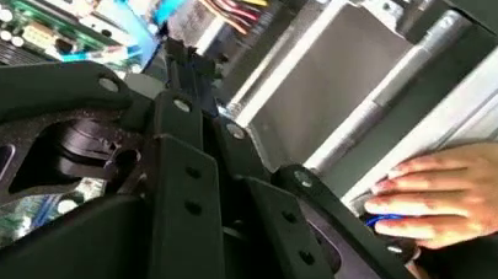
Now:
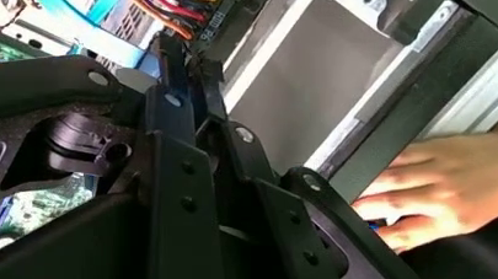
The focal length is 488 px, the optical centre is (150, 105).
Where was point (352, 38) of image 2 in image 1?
[376, 37]
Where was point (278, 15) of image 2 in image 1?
[314, 17]
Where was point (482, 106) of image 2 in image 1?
out of view
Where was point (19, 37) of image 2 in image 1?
[93, 27]
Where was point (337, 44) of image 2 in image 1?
[365, 44]
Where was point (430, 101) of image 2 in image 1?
[435, 91]
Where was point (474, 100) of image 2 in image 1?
out of view
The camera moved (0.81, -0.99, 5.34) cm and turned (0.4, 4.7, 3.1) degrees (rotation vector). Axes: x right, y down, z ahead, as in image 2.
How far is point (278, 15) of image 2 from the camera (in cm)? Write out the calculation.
In image 1: (314, 17)
Lens distortion: small
Corrected for the turn = (314, 17) rotated by (-0.4, -4.7, -3.1) degrees = (266, 15)
Disparity in x = 266 - 278 = -12 px
Pixels from centre = 266 - 150 = 116 px
Depth = (focal length * move right - pixels from centre * move ahead) / disparity = (488 * 0.81 - 116 * 5.34) / (-12) = (395.28 - 619.44) / (-12) = -224.16 / (-12) = 18.7 cm
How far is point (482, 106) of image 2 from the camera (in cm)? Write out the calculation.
In image 1: out of view, so can't triangulate
Depth ≈ 42.3 cm
